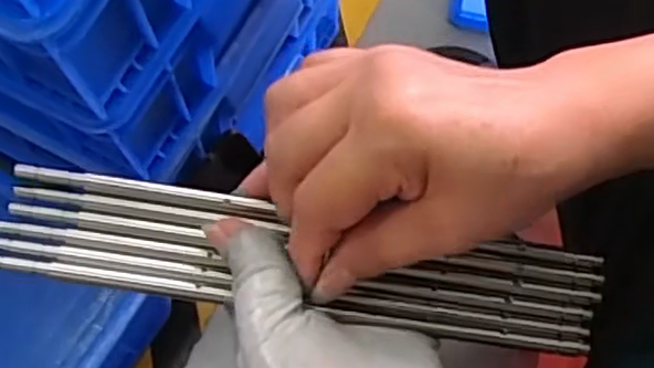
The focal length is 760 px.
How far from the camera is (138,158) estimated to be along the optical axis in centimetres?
52.6

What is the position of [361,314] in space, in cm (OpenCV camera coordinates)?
(1.4, 5.4, 31.6)

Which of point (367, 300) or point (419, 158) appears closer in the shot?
point (419, 158)

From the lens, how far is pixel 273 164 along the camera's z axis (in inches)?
11.48

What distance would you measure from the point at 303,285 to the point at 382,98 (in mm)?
82

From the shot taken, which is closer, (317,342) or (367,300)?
(317,342)

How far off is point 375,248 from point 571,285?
0.334 ft

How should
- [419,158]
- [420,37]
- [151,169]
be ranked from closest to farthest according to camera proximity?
[419,158]
[151,169]
[420,37]

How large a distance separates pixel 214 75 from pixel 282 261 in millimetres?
283

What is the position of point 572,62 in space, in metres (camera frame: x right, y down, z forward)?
(0.097, -0.048, 0.303)

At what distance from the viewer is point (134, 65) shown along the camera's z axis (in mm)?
439

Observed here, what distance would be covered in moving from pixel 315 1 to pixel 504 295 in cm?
43.5

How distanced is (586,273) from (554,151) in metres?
0.092

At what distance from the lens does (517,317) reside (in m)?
0.327

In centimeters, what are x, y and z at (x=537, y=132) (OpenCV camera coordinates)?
(7.3, -1.8, 26.5)

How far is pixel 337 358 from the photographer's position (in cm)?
27.9

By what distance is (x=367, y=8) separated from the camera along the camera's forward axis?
2.739 ft

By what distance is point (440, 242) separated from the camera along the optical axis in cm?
27.7

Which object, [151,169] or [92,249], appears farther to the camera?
[151,169]

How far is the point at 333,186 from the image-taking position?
0.883 ft

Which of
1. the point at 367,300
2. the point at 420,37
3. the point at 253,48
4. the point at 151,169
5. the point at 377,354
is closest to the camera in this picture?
the point at 377,354

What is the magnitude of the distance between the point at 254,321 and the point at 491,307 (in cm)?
10.7

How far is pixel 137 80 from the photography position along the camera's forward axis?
444mm
